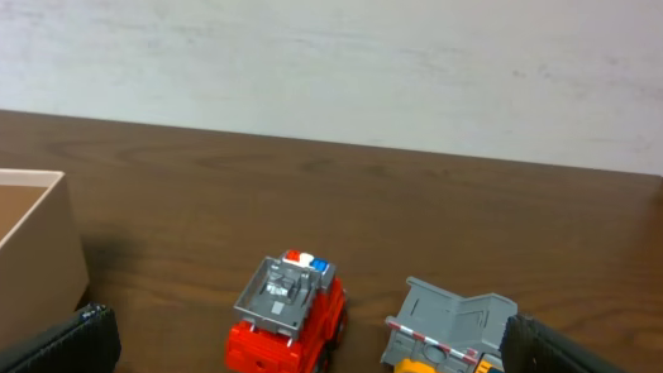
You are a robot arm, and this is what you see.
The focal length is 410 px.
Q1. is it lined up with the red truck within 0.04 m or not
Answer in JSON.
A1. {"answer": false}

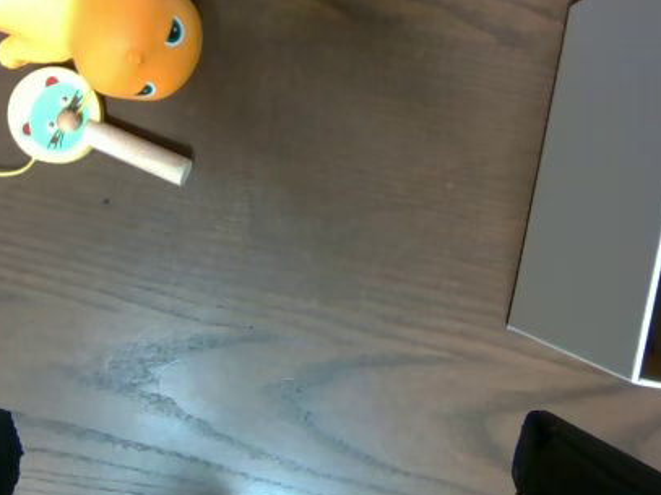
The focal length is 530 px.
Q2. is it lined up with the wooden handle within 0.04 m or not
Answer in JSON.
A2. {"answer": false}

